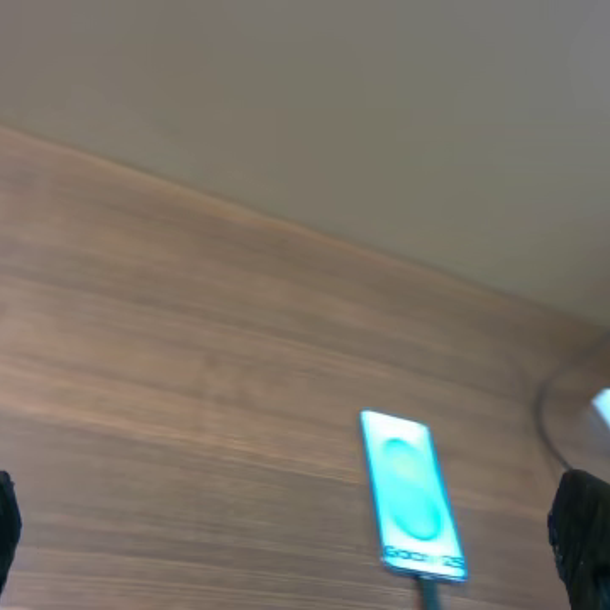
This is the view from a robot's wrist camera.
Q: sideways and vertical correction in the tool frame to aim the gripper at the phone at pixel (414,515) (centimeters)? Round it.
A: 10 centimeters right, then 26 centimeters down
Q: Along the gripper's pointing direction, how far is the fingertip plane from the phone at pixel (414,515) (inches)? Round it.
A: About 9 inches
